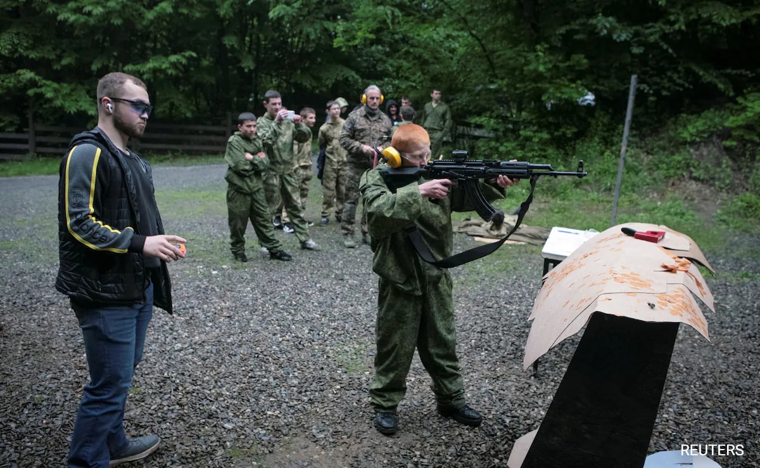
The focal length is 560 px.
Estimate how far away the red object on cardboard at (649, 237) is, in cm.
350.6
